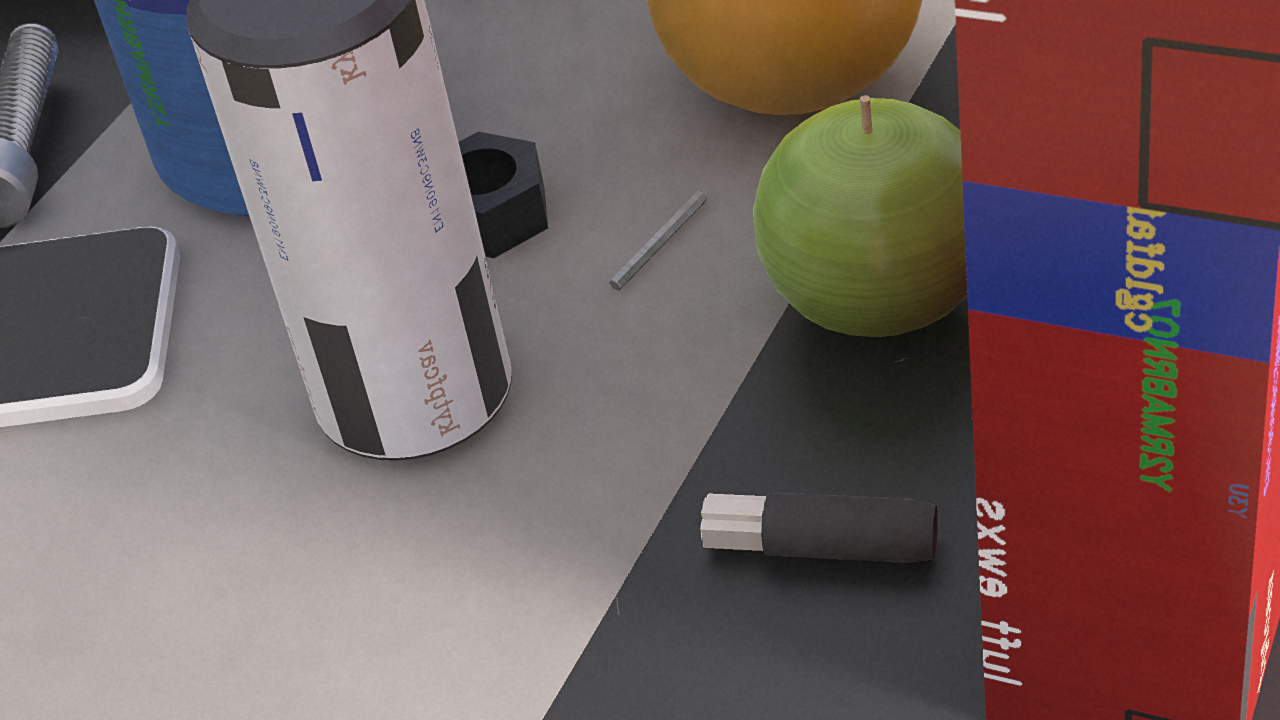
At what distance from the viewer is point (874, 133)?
22.37 inches

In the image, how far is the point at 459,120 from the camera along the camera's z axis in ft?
2.26

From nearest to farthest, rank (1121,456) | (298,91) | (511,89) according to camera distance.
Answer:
(1121,456) < (298,91) < (511,89)

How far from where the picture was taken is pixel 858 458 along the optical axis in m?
0.57

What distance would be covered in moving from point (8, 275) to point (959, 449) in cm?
27.6

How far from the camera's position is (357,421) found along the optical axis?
576 mm

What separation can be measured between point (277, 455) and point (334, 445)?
0.01 metres

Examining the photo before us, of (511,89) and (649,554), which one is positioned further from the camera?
(511,89)

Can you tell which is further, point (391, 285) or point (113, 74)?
point (113, 74)

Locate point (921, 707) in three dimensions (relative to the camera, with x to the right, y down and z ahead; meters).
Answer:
(0.063, 0.078, 0.512)

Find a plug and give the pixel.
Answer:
(822,526)

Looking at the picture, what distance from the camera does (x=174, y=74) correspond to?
0.63m

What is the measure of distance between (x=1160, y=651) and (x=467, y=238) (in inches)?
7.66

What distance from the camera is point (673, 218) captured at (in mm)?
638

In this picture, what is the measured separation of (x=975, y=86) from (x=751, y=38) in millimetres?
247

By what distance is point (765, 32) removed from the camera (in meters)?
0.62

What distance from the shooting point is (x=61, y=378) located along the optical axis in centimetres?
61.7

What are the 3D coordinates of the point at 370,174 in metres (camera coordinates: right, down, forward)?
(-0.061, -0.042, 0.521)

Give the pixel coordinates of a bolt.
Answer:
[22, 114]
